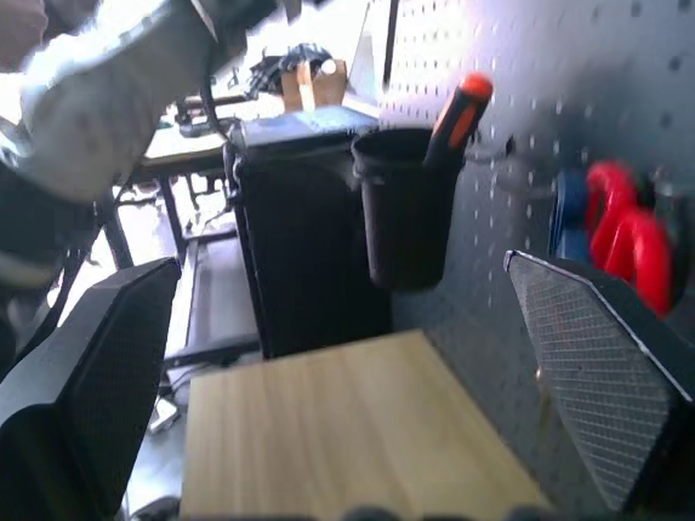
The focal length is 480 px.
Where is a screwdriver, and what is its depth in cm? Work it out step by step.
Pixel: (465, 109)
Endpoints: (437, 167), (479, 73)
Apparent size = sqrt((479 - 437)**2 + (167 - 73)**2) = 103 px
Physical size ~ 6.6 cm
Distance = focal length * physical size / apparent size = 480 * 6.6 / 103 = 30.8 cm
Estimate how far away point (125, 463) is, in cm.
7.5
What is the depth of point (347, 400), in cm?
50.3
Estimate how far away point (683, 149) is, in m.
0.205
